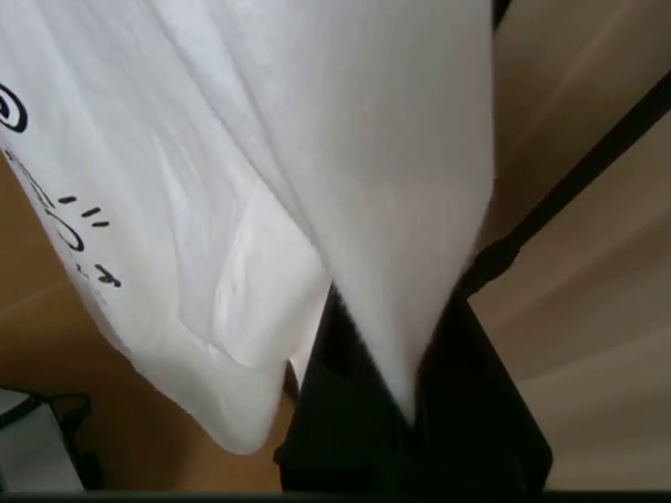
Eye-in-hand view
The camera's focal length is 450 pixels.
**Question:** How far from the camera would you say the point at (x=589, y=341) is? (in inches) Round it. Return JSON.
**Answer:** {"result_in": 32}

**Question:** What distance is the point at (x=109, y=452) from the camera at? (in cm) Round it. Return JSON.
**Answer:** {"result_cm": 100}

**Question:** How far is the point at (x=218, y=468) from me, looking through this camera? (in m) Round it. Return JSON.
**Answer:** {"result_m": 1.03}

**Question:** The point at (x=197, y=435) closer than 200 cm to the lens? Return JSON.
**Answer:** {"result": true}

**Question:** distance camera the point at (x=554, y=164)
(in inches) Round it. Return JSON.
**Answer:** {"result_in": 27}

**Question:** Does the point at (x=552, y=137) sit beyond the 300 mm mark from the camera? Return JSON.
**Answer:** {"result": true}

